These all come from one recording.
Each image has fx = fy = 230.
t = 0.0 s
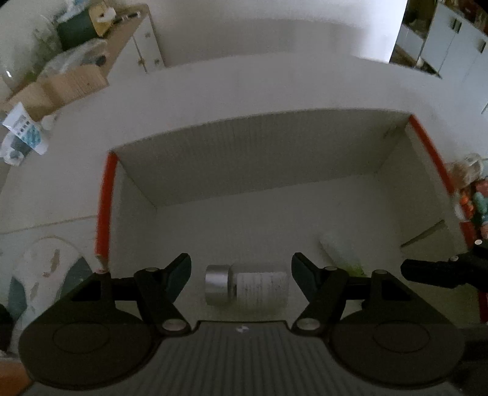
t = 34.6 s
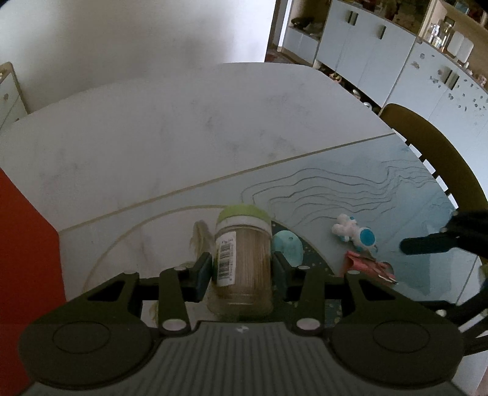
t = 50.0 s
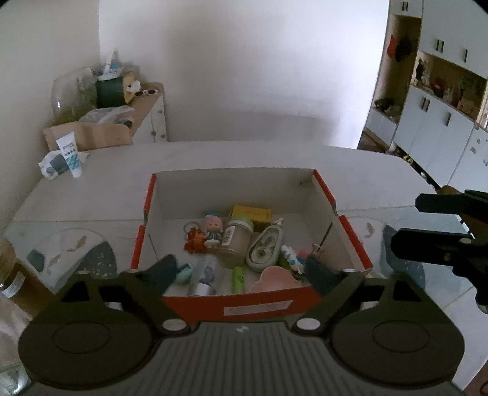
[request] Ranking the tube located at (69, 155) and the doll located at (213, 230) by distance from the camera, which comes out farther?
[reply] tube
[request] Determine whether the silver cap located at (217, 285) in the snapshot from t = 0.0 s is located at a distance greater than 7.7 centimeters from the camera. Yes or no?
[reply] yes
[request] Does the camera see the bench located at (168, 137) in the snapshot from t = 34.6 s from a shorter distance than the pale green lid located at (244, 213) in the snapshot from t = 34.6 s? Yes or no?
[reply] no
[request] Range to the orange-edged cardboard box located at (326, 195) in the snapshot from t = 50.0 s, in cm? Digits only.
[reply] 34
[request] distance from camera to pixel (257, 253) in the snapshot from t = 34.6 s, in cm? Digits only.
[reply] 14
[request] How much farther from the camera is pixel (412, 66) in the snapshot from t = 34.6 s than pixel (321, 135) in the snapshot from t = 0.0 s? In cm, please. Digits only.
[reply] 98
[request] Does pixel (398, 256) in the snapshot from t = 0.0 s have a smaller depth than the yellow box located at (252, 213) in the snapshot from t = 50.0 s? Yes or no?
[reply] yes
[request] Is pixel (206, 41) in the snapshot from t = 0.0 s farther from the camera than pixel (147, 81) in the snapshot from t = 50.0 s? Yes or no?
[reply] no
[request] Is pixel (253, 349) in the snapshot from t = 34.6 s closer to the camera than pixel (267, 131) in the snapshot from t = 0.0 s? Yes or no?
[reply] yes
